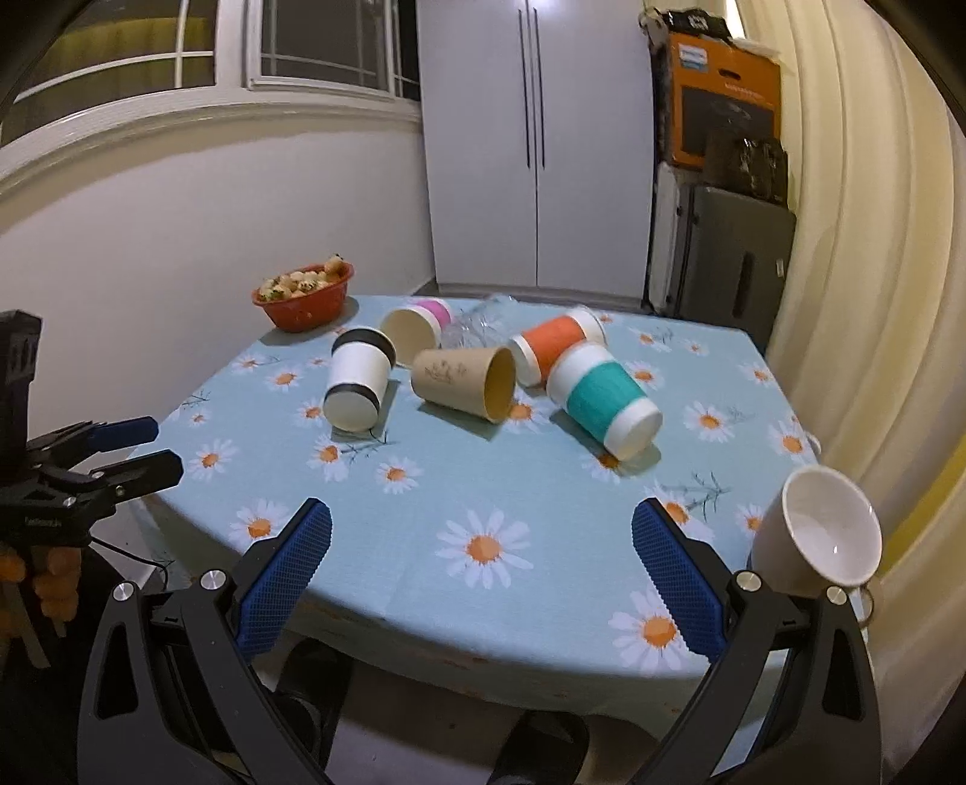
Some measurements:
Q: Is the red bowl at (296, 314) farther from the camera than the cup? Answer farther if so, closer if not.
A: Farther.
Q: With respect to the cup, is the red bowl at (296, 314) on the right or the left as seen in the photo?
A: Left.
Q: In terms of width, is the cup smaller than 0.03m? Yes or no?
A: No.
